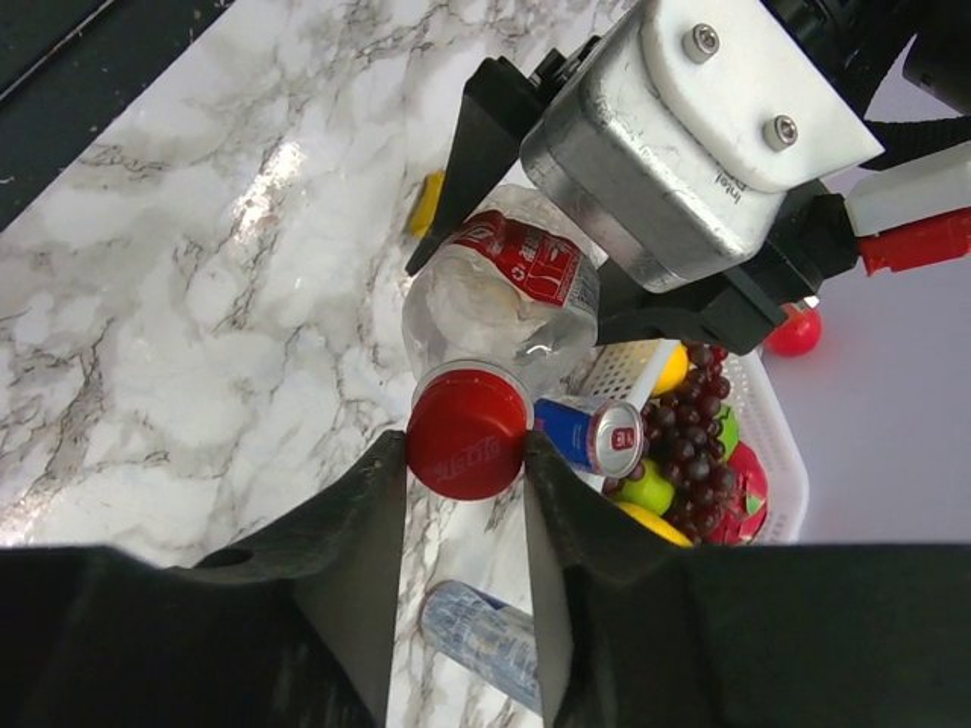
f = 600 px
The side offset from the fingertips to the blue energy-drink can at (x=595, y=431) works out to 7.5 centimetres to the right.
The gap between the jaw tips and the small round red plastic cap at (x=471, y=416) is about 1.2 centimetres.
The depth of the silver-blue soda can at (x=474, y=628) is 41.3 centimetres.
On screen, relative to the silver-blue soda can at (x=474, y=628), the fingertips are higher.
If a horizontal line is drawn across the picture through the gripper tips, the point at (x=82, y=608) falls below it.
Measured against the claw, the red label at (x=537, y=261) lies right.
